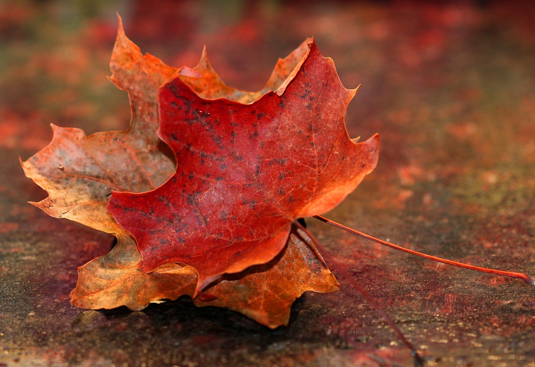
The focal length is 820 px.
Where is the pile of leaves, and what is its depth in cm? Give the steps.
Pixel: (208, 185)
Edge pixels: (45, 211), (376, 139)
Apparent size = √((376 − 45)² + (211 − 139)²) = 339 px
Real size ≈ 10.2 cm
Distance from the camera = focal length × real size ÷ apparent size = 820 × 10.2 ÷ 339 = 24.7 cm
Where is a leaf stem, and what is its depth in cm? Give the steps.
Pixel: (362, 292)
Edge pixels: (296, 221), (423, 363)
Apparent size = √((423 − 296)² + (363 − 221)²) = 191 px
Real size ≈ 5.6 cm
Distance from the camera = focal length × real size ÷ apparent size = 820 × 5.6 ÷ 191 = 24.0 cm
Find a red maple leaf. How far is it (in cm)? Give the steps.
Pixel: (245, 172)
Edge pixels: (138, 245), (354, 93)
Apparent size = √((354 − 138)² + (245 − 93)²) = 264 px
Real size ≈ 7.8 cm
Distance from the camera = focal length × real size ÷ apparent size = 820 × 7.8 ÷ 264 = 24.2 cm
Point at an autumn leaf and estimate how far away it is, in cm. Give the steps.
Pixel: (143, 170)
Edge pixels: (111, 59), (271, 327)
Apparent size = √((271 − 111)² + (327 − 59)²) = 312 px
Real size ≈ 10.3 cm
Distance from the camera = focal length × real size ÷ apparent size = 820 × 10.3 ÷ 312 = 27.1 cm
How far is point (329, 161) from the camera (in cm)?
25.0
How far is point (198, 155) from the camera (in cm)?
24.2
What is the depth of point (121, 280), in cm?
25.3
